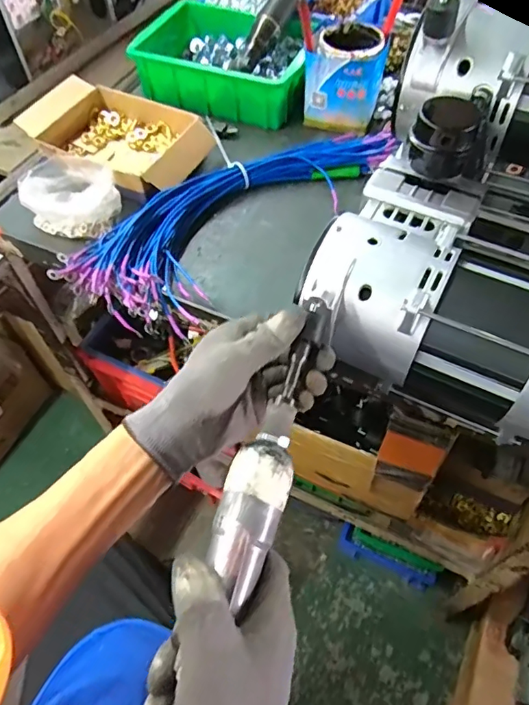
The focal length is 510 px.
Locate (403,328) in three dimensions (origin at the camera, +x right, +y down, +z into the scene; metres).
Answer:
(0.107, -0.019, 0.386)

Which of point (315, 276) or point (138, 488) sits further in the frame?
point (315, 276)

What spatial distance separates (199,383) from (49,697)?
36.1cm

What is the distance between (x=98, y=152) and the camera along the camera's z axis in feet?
2.313

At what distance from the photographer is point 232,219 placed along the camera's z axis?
0.628 meters

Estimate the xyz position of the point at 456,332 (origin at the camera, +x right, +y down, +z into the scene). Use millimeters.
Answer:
(144, -15, 379)

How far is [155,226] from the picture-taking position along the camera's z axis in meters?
0.592

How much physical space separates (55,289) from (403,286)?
1.036m

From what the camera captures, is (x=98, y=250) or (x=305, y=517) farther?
(x=305, y=517)

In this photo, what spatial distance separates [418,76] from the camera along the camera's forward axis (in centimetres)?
46.9

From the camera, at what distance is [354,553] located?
3.486 feet

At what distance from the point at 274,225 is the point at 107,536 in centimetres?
41.6

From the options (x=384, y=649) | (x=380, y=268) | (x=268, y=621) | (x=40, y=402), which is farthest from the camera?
(x=40, y=402)

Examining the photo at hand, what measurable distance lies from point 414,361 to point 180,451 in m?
0.196

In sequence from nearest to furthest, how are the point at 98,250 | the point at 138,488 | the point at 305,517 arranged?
the point at 138,488 < the point at 98,250 < the point at 305,517

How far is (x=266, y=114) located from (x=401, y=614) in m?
0.975

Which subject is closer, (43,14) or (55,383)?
(43,14)

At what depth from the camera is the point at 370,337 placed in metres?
0.408

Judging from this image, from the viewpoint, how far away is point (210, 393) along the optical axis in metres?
0.350

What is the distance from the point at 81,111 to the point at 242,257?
337 mm

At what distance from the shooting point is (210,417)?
0.352m

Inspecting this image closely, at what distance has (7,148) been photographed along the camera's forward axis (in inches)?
29.96

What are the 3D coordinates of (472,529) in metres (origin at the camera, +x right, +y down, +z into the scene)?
(0.310, 0.264, 0.746)
